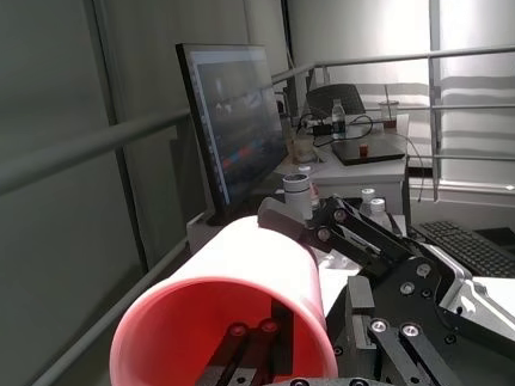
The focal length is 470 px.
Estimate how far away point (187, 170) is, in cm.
128.5
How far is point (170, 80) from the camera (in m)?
1.575
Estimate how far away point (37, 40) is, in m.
1.009
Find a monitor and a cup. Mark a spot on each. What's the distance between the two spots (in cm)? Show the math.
Monitor: pixel (230, 86), depth ≈ 111.3 cm
Cup: pixel (250, 268), depth ≈ 14.7 cm
Offset across the image ≈ 25.8 cm
Depth offset = 111.3 - 14.7 = 96.6 cm
Distance = √(offset across the image² + depth offset²) = √(25.8² + 96.6²) = 100.0 cm
